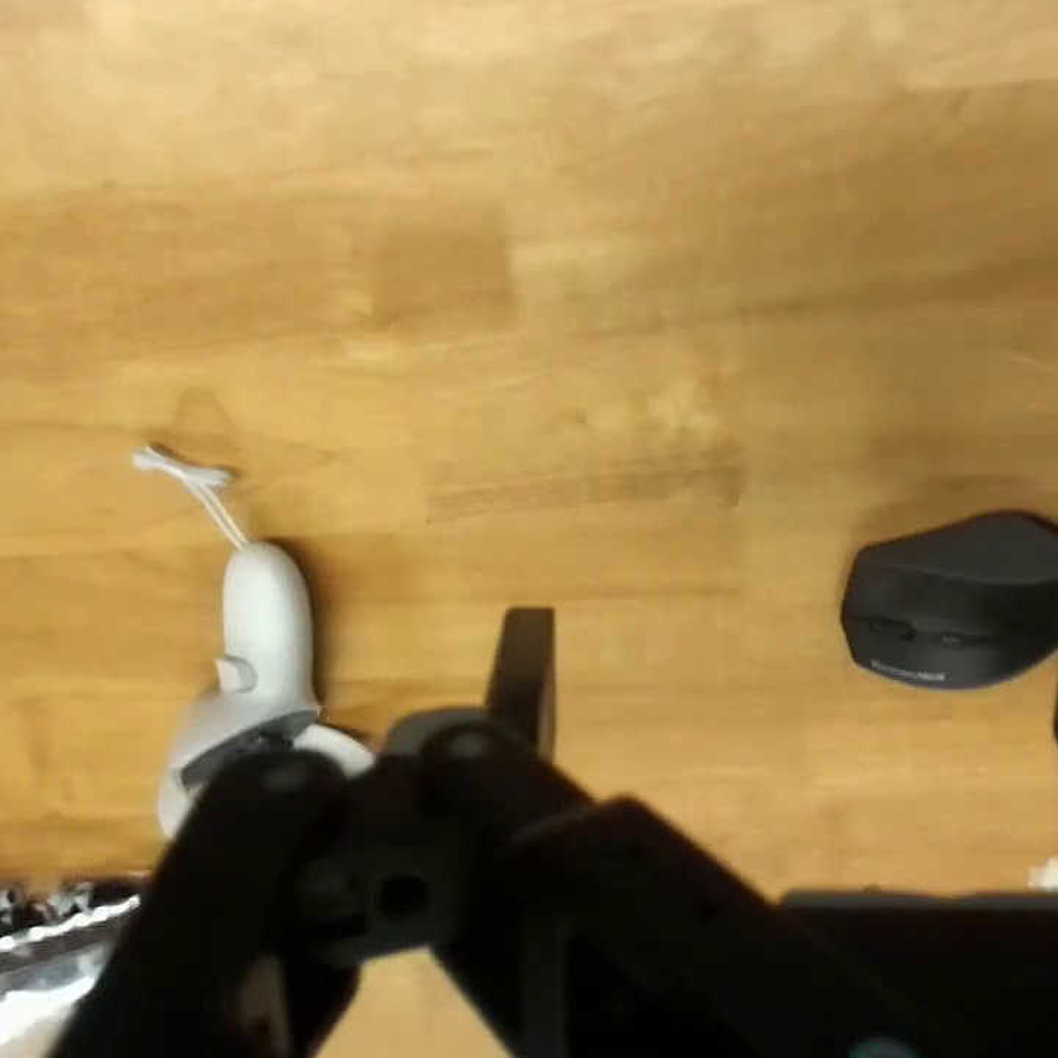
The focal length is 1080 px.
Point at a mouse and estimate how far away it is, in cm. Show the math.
Position in the image: (969, 592)
Opposite edges: (952, 523), (994, 682)
Size in pixels = sqrt((994 - 952)**2 + (682 - 523)**2) = 164 px
True size ~ 6.6 cm
Depth = focal length * true size / size in pixels = 1080 * 6.6 / 164 = 43.5 cm
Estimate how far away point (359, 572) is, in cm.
47.4
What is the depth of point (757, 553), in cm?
45.4
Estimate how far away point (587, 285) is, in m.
0.405
